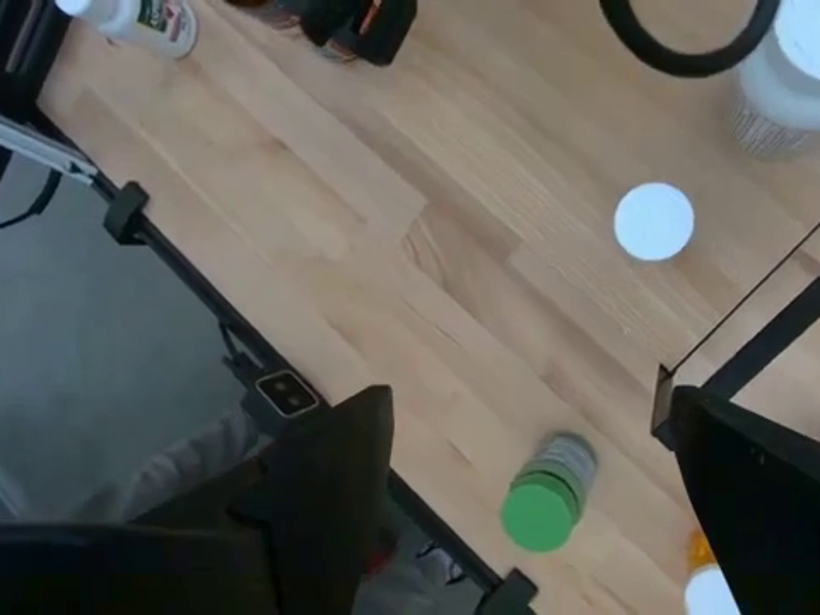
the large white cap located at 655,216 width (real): 3.9 cm
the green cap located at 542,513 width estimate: 4.3 cm
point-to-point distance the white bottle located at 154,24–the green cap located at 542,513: 49.6 cm
